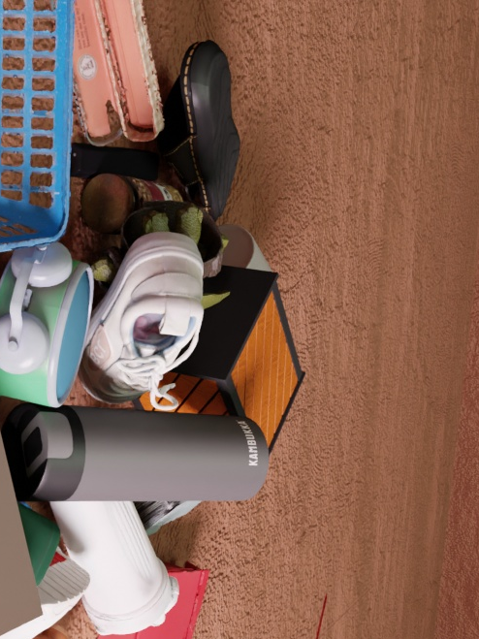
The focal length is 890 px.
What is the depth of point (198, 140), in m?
0.881
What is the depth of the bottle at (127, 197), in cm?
85.8
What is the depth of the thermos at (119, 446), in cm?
80.1
